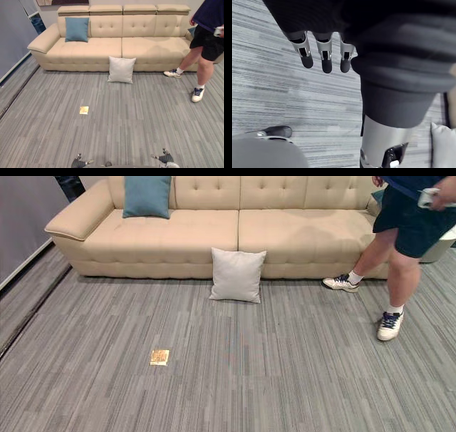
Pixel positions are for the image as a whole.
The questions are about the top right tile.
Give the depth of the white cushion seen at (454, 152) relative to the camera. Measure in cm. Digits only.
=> 81.4
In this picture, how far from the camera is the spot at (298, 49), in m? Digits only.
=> 0.144
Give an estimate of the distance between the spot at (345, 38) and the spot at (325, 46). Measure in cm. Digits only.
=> 8.6
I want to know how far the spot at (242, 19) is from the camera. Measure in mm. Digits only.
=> 539
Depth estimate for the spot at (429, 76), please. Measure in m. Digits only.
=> 0.054
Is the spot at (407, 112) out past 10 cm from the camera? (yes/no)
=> No
